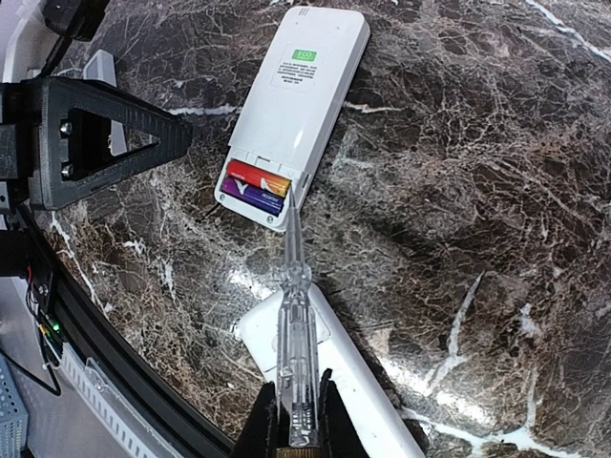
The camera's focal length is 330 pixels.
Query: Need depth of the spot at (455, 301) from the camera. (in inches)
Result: 6
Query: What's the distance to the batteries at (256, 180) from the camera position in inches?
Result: 7
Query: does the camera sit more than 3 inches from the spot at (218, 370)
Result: yes
